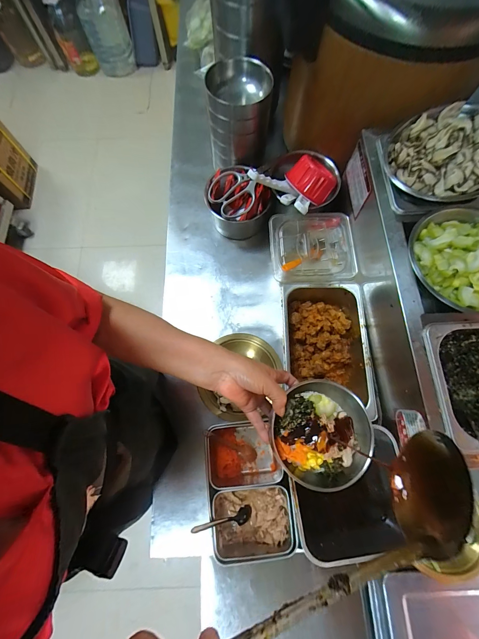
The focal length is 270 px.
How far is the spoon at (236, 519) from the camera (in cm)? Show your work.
Edges: (192, 533), (251, 507)
Real span across the line of sight ~ 11.4 cm
Span in the image = sqrt((251 - 192)**2 + (533 - 507)**2) = 64 px
Depth = focal length * real span / span in the image = 270 * 11.4 / 64 = 48.1 cm
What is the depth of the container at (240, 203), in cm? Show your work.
Edges: (239, 165), (239, 240)
Real span across the line of sight ~ 17.9 cm
Span in the image = 240 - 165 = 75 px
Depth = focal length * real span / span in the image = 270 * 17.9 / 75 = 64.4 cm
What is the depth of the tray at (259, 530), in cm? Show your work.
Edges: (212, 529), (295, 530)
Real span across the line of sight ~ 15.3 cm
Span in the image = sqrt((295 - 212)**2 + (530 - 529)**2) = 83 px
Depth = focal length * real span / span in the image = 270 * 15.3 / 83 = 49.8 cm
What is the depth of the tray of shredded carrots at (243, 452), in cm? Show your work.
Edges: (206, 470), (283, 470)
Real span across the line of sight ~ 14.8 cm
Span in the image = 283 - 206 = 77 px
Depth = focal length * real span / span in the image = 270 * 14.8 / 77 = 51.9 cm
